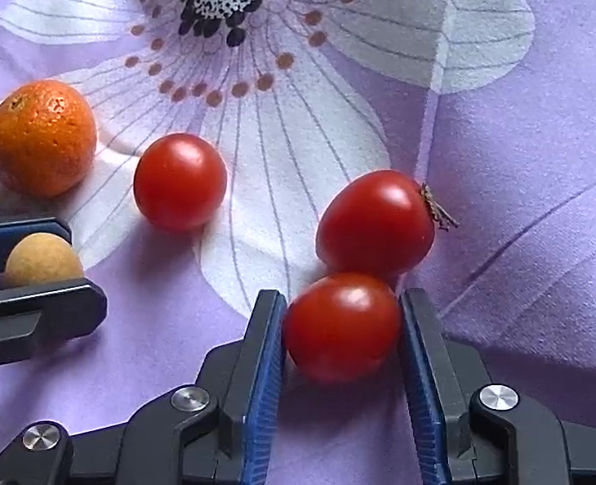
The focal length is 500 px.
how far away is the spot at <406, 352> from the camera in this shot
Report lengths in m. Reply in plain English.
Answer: Approximately 0.105 meters.
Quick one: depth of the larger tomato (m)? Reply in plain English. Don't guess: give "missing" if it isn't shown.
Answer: The depth is 0.120 meters.
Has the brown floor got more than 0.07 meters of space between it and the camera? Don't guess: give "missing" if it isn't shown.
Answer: missing
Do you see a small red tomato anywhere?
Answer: Yep
